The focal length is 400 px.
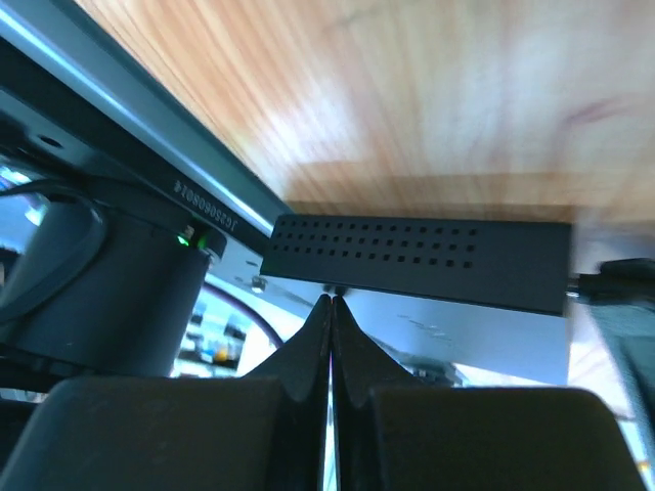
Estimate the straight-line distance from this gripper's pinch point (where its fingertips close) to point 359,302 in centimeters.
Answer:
1.1

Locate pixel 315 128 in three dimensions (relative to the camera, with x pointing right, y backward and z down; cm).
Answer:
(-0.4, -9.4, -2.8)

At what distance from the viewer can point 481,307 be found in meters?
0.110

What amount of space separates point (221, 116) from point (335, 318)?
0.063 m

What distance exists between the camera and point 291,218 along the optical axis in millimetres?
151

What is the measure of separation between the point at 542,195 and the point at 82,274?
0.140m

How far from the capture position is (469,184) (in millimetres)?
99

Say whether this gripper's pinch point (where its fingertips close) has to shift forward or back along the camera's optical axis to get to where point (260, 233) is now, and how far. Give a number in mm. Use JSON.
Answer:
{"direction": "forward", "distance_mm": 32}

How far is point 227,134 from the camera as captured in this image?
0.107 meters

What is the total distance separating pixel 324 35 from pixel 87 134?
0.083 m

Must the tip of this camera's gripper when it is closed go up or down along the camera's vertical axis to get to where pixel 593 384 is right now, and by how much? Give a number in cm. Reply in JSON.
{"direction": "down", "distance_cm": 9.7}

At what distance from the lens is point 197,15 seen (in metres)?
0.070

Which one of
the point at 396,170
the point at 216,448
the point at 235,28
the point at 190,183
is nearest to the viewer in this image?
the point at 216,448

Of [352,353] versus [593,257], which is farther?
[593,257]

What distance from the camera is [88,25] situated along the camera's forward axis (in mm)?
89

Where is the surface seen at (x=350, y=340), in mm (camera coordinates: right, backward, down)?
(4, -99, 23)

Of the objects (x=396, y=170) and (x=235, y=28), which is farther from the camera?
(x=396, y=170)

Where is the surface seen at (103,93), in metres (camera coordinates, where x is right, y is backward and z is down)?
(-0.059, -0.101, -0.040)

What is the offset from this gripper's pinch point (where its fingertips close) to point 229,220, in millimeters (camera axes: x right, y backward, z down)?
(-42, -16, -32)

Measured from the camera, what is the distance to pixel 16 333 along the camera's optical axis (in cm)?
12.8

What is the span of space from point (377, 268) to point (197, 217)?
0.073m

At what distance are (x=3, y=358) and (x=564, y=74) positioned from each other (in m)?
0.162

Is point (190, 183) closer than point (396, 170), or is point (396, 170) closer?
point (396, 170)

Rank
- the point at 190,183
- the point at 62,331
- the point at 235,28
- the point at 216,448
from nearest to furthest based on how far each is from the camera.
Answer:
the point at 216,448
the point at 235,28
the point at 62,331
the point at 190,183

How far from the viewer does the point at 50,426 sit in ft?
0.099

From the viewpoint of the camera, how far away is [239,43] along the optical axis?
74 mm

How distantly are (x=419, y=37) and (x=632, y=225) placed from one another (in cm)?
7.4
